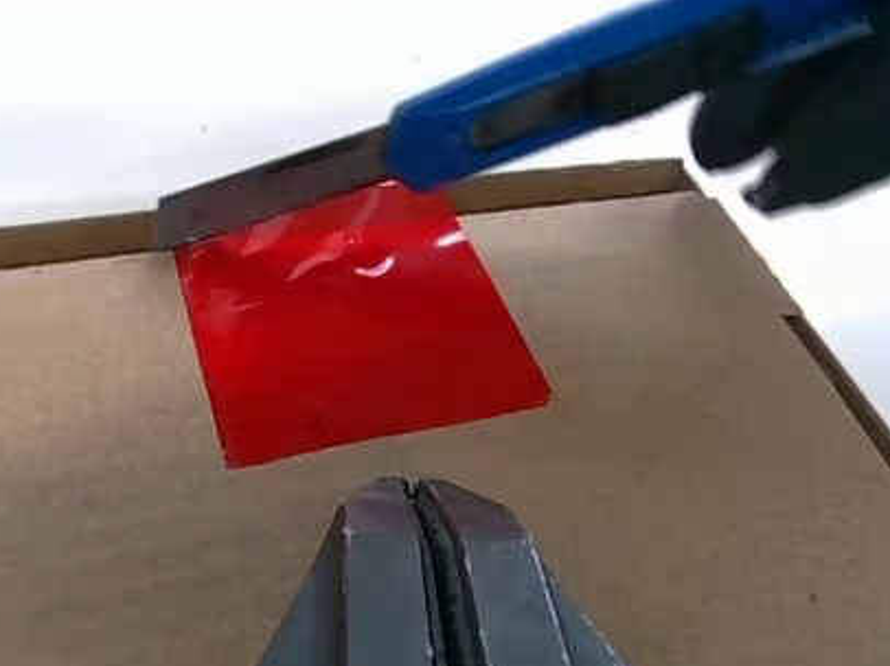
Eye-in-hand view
From the image, the width of the red tape located at (351, 320) is estimated at 5 cm.
